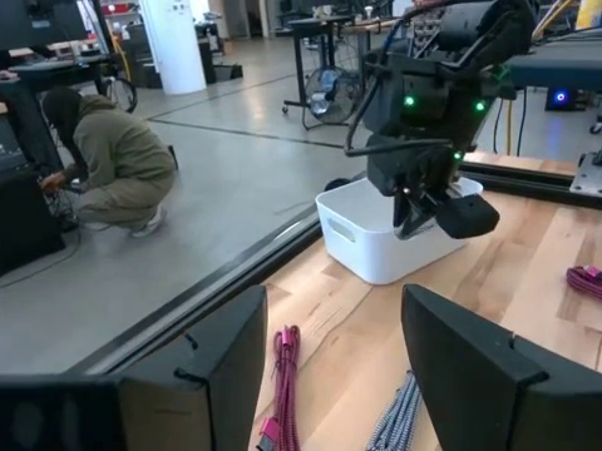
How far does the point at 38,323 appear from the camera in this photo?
180.2 centimetres

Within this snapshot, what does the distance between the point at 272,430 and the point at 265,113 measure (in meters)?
4.453

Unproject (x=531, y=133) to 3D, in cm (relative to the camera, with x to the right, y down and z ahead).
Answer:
(174.8, -70.0, 308.8)

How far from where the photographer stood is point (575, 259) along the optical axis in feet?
1.668

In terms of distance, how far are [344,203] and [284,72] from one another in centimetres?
529.3

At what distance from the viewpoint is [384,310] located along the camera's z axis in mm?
466

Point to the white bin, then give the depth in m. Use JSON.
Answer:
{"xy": [375, 238], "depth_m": 0.464}

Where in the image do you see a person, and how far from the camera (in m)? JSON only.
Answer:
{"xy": [119, 164], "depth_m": 2.032}

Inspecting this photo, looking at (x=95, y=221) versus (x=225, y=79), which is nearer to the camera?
(x=95, y=221)

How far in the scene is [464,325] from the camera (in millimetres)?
79

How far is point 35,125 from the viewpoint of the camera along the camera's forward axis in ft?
7.989

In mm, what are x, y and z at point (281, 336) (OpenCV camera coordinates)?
(-21, 117, 427)

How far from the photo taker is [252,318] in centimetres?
8.6

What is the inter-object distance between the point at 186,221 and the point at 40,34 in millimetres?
1528

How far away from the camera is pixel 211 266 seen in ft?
6.753

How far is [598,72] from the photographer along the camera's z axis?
0.862 meters

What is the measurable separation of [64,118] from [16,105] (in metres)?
0.659

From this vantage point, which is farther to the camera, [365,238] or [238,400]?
[365,238]

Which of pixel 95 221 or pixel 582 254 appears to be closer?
pixel 582 254
